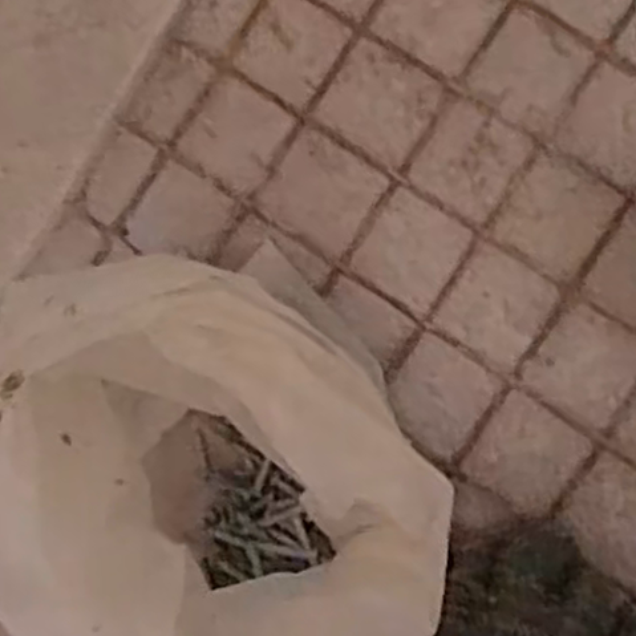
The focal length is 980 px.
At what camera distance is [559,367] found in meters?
0.51

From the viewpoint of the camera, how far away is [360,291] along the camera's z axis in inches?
20.13

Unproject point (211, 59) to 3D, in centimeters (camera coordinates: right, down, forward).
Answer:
(-5.7, -13.9, 51.8)

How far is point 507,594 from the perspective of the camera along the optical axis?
45.9 centimetres

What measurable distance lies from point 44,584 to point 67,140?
260 millimetres

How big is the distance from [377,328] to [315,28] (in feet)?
0.53

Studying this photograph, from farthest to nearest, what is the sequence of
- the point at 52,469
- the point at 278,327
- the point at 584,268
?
the point at 584,268
the point at 278,327
the point at 52,469

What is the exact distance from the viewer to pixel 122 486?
412mm

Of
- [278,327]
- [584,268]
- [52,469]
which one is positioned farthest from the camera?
[584,268]

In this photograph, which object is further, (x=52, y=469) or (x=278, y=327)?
(x=278, y=327)

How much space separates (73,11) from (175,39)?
58mm

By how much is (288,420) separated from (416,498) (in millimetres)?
63

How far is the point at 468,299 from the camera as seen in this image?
51.1 centimetres

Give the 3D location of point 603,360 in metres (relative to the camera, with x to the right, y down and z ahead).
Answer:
(0.144, 0.021, 0.504)

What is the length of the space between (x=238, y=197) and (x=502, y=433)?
0.18 metres

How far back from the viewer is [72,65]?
0.52 m

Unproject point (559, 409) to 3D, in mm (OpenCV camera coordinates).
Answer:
(123, 46, 508)

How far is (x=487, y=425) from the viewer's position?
510 mm

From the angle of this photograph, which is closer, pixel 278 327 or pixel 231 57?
pixel 278 327

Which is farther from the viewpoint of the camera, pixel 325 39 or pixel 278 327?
pixel 325 39

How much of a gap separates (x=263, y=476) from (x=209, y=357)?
105 millimetres

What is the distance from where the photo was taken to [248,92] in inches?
20.42

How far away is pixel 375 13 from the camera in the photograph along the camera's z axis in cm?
51.2
